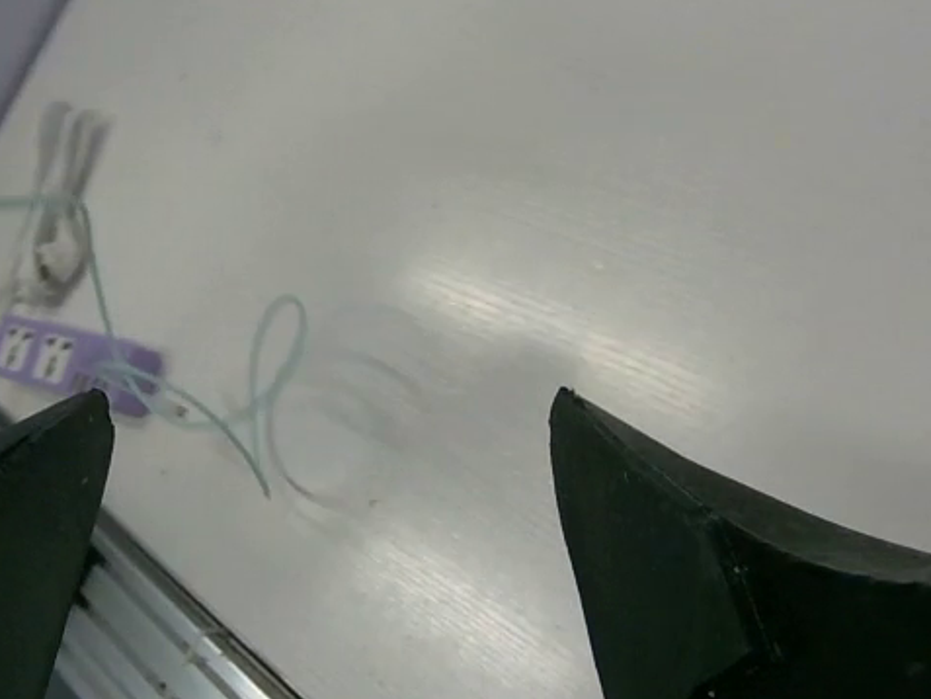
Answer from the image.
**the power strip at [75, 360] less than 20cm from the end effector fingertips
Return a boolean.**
False

